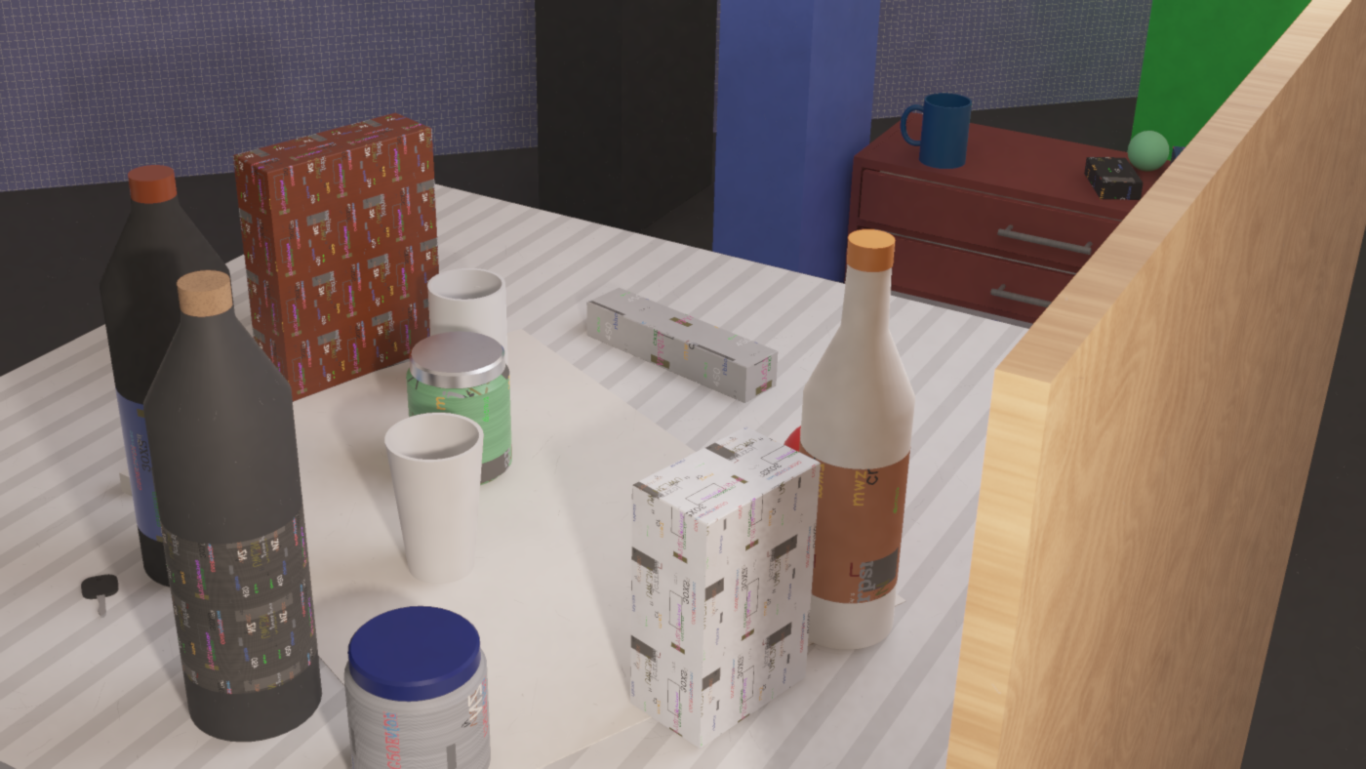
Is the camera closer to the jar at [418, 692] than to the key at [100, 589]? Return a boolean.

true

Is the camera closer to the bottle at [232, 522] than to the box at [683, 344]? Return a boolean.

true

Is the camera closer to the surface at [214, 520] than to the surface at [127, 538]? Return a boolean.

true

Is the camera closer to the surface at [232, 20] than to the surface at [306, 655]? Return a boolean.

false

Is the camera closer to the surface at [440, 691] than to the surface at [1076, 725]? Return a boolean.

false

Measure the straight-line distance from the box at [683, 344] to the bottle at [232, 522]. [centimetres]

~60.0 cm

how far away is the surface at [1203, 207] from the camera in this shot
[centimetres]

~75.0 cm

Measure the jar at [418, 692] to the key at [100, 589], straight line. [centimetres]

~36.2 cm

